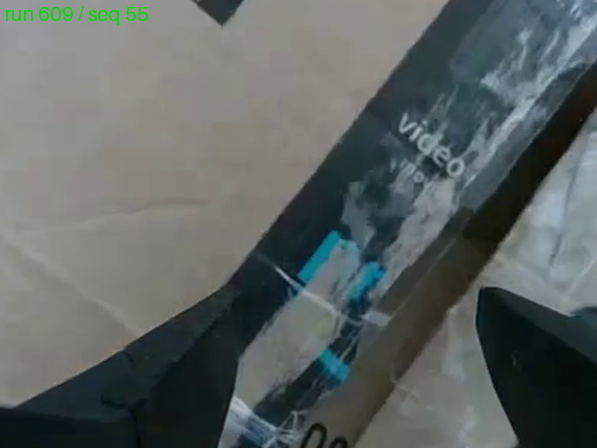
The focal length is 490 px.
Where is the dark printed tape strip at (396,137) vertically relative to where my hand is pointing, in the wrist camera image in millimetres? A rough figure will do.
Up: 37 millimetres

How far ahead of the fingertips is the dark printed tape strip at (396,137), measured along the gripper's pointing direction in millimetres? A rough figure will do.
Approximately 15 millimetres

